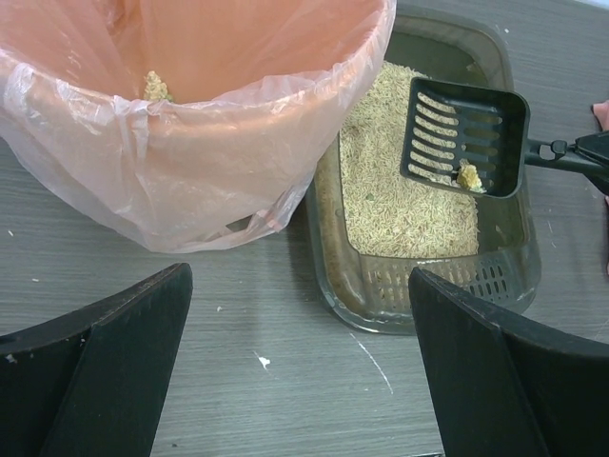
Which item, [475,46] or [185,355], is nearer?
[185,355]

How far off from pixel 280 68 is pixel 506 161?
8.57 inches

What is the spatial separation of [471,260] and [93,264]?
1.212ft

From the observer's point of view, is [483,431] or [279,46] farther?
[279,46]

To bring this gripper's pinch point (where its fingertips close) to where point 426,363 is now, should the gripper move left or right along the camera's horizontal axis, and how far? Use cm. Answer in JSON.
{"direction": "right", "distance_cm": 4.5}

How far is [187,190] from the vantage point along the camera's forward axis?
0.196 meters

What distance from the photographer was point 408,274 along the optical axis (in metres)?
0.355

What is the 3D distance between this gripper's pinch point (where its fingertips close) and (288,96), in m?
0.079

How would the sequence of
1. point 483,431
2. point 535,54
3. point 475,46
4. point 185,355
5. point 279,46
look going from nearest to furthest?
point 483,431, point 279,46, point 185,355, point 475,46, point 535,54

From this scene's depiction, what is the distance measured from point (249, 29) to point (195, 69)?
71 millimetres

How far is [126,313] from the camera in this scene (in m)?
0.095

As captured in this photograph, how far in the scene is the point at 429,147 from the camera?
33.5cm

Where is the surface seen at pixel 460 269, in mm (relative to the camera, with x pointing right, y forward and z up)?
(155, 369, -40)

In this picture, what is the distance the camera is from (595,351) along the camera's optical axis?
64 mm

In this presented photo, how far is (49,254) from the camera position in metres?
0.341

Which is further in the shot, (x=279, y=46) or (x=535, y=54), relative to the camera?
(x=535, y=54)

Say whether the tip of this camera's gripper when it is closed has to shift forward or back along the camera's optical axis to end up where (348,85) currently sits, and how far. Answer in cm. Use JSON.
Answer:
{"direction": "forward", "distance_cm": 3.1}

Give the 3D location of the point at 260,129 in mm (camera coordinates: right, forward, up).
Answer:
(-20, 168, 45)

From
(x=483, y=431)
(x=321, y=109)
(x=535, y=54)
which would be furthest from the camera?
(x=535, y=54)

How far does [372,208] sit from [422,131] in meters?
0.113

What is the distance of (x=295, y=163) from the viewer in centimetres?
20.0

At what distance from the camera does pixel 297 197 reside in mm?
344

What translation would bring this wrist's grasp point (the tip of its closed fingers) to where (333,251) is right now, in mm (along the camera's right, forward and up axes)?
(28, 182, -2)

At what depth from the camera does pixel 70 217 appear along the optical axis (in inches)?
13.92

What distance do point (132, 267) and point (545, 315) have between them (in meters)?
0.496

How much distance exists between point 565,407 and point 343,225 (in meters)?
0.277

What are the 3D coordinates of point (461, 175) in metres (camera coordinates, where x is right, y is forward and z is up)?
(0.143, 0.336, 0.049)
